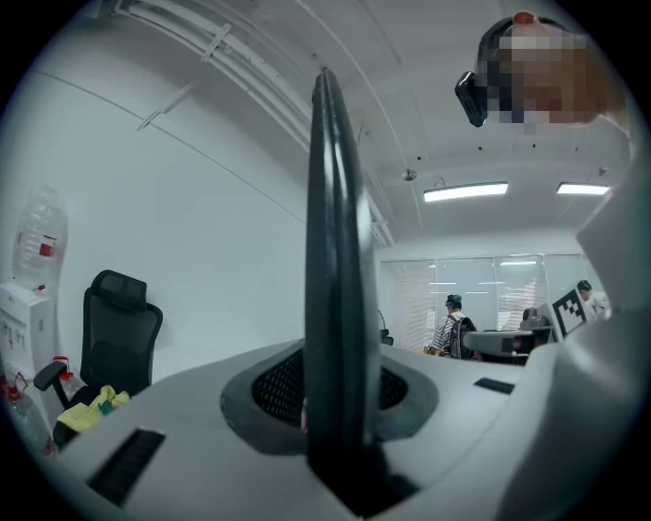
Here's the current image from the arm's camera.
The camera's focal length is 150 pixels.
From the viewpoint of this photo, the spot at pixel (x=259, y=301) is 119.7 cm away.
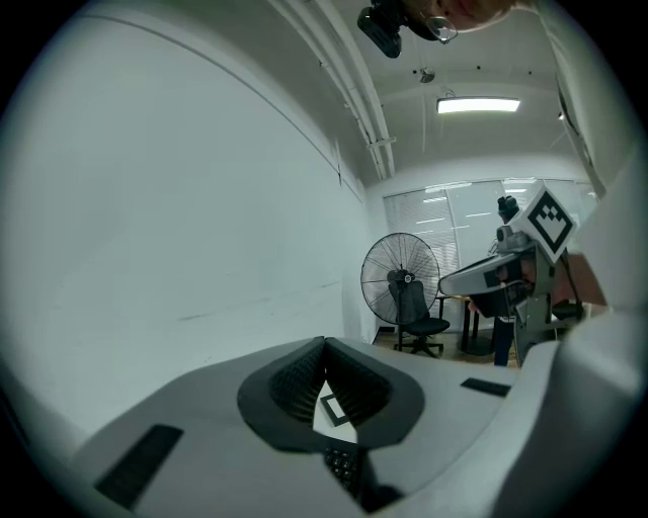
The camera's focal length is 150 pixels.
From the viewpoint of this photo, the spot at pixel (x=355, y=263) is 156.0 cm away.
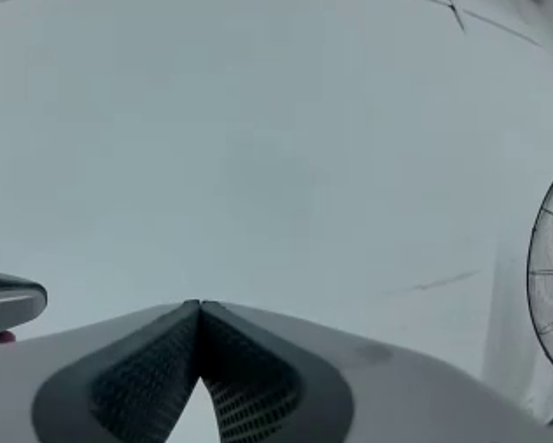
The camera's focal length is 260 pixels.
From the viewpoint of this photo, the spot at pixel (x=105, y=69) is 52.4 cm away.
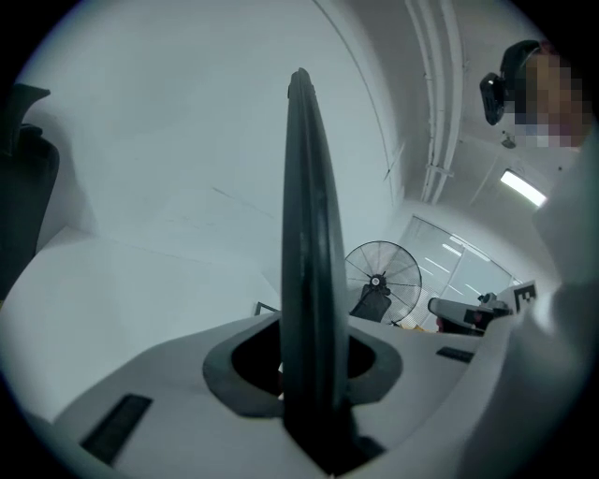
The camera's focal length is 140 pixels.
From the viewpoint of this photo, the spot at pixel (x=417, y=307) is 171.2 cm away.
